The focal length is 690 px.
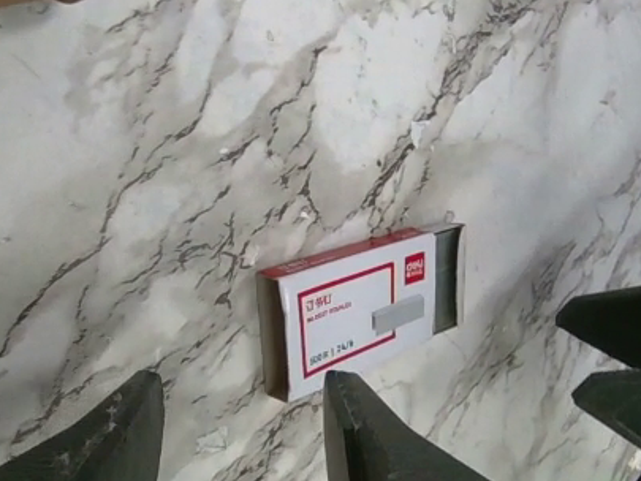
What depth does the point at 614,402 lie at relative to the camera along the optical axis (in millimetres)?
216

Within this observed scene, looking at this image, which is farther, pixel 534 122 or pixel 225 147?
pixel 534 122

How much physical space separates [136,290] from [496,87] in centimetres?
16.3

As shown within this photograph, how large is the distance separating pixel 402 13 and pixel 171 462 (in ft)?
0.510

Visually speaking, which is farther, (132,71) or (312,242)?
(312,242)

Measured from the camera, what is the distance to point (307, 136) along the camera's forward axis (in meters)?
0.205

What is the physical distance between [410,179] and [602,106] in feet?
0.446

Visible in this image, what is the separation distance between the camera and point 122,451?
3.91 inches

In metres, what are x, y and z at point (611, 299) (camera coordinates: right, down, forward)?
(0.109, 0.023, 0.262)

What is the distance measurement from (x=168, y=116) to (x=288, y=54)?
43mm

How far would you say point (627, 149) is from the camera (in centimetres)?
35.1

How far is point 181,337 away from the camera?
184mm

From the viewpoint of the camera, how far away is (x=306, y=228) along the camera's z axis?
21.0 centimetres

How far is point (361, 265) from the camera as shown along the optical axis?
8.43 inches

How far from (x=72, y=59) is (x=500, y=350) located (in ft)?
0.712

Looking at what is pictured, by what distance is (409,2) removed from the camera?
0.227 metres

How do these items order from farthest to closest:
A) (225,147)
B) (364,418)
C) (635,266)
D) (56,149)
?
(635,266)
(225,147)
(56,149)
(364,418)

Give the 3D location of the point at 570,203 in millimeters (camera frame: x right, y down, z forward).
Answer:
(113, -16, 321)

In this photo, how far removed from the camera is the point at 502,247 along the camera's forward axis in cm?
28.7

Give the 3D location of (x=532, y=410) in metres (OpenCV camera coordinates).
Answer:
(0.101, 0.082, 0.329)

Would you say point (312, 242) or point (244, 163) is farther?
point (312, 242)

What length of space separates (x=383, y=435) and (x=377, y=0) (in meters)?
0.154

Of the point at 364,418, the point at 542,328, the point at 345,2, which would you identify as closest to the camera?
the point at 364,418
